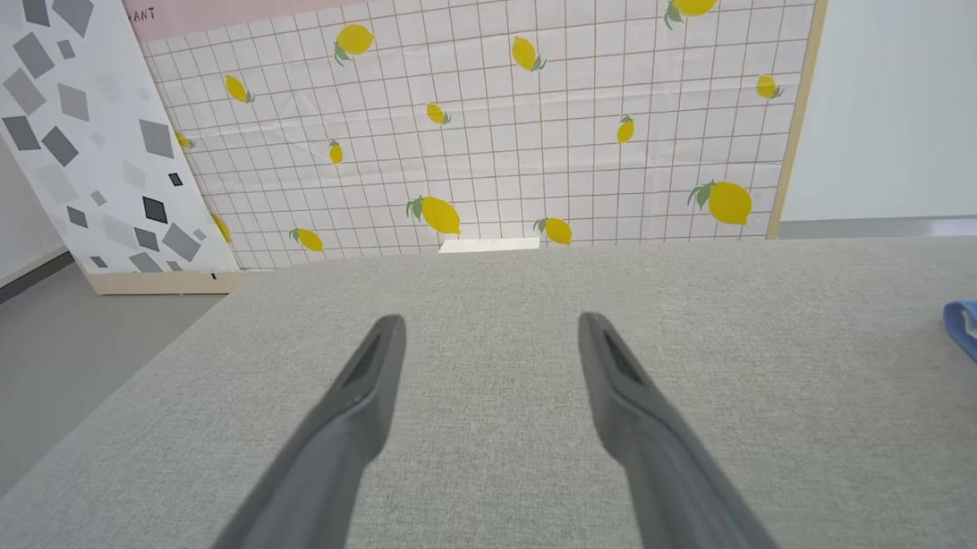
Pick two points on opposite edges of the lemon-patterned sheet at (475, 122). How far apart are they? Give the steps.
True size ≈ 126.7 cm
Edge pixels: (178, 140), (793, 103)
Apparent size = sqrt((793 - 178)^2 + (140 - 103)^2) = 616 px
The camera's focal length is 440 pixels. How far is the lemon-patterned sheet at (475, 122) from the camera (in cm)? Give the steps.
Distance = focal length * true size / apparent size = 440 * 126.7 / 616 = 90.5 cm
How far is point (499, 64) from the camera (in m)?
0.793
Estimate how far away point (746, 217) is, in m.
0.864
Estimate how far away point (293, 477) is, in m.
0.065
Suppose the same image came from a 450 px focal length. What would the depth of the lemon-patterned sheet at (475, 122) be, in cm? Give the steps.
Distance = focal length * true size / apparent size = 450 * 126.7 / 616 = 92.6 cm
